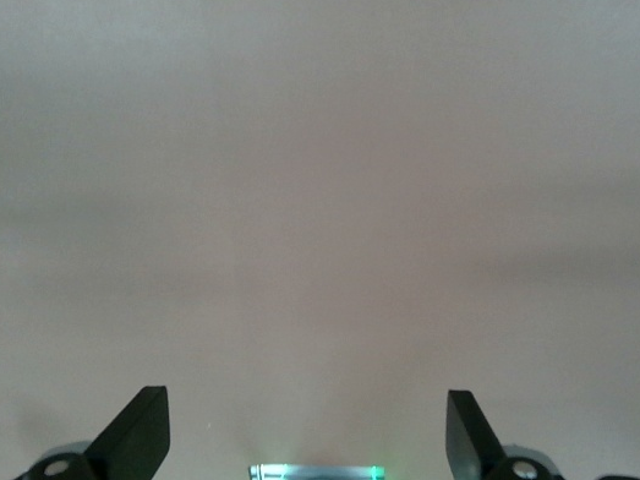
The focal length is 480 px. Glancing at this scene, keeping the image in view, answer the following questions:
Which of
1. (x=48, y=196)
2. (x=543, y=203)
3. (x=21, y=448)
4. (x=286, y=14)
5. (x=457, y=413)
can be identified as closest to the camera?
(x=457, y=413)

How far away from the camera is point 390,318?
1.937 ft

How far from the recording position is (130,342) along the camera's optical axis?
2.108 ft

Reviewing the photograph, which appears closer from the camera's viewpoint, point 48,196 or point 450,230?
point 450,230

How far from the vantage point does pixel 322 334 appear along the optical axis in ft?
2.00

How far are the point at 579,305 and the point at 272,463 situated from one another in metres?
0.47

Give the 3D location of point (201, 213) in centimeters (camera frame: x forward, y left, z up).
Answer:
(57.2, 14.1, 3.2)

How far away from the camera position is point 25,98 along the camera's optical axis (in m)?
0.55

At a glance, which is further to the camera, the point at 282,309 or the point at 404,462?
the point at 404,462

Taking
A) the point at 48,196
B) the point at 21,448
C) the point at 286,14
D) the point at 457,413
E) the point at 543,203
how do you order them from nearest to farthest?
1. the point at 457,413
2. the point at 286,14
3. the point at 543,203
4. the point at 48,196
5. the point at 21,448

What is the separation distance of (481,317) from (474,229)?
0.12 metres

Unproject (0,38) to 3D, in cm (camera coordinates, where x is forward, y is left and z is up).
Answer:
(53.2, 35.2, 22.3)

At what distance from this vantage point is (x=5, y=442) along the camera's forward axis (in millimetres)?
720

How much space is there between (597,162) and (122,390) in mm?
668

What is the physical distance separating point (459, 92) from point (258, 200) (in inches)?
10.04

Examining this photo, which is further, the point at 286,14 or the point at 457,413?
the point at 286,14

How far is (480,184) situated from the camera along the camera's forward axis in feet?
1.72

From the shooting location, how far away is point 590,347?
57.3 cm

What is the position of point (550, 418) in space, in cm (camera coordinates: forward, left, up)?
(61.2, -30.4, -23.5)

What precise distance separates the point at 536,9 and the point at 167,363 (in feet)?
2.00

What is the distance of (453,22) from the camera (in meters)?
0.47

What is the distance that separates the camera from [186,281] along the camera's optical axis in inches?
23.78

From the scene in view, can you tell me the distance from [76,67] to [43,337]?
358mm
